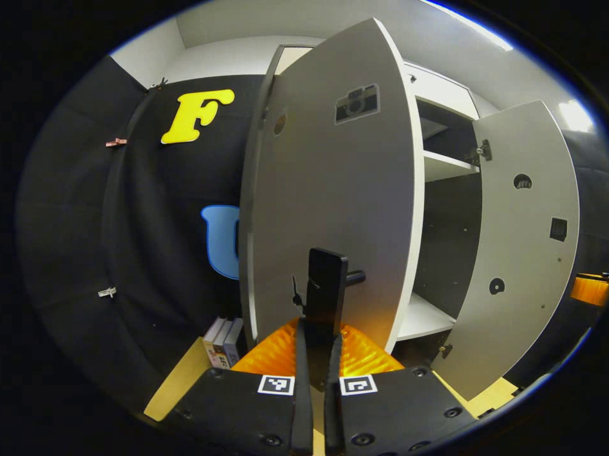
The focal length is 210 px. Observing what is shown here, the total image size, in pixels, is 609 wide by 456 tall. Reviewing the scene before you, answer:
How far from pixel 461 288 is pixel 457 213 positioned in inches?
1.90

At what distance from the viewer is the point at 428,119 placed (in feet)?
0.276

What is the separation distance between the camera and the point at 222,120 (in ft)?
0.465

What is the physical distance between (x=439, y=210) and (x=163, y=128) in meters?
0.231

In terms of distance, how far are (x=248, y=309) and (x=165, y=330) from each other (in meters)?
0.118

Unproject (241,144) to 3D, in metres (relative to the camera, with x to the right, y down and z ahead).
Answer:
(-0.051, -0.075, 0.146)

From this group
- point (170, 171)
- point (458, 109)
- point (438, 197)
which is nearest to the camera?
point (458, 109)

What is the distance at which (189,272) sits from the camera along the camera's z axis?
15.1 centimetres

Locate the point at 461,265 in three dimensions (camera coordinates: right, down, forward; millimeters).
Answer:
(85, 23, 86)

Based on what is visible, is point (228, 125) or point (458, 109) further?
point (228, 125)

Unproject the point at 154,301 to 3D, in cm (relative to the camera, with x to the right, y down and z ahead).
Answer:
(-15.2, 8.1, 15.1)

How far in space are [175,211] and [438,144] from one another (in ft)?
0.675

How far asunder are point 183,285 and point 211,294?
2.8cm

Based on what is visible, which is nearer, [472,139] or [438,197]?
[472,139]

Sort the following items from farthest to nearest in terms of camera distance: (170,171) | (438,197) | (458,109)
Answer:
(170,171), (438,197), (458,109)

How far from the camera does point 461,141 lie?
81 millimetres

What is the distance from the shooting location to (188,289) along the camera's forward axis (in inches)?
5.99

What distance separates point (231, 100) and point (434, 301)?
0.240 metres

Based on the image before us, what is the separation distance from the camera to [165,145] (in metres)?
0.133

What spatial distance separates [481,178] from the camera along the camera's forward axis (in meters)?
0.069

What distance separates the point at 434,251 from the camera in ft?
0.385

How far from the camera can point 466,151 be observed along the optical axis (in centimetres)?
7.8

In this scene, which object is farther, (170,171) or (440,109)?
(170,171)
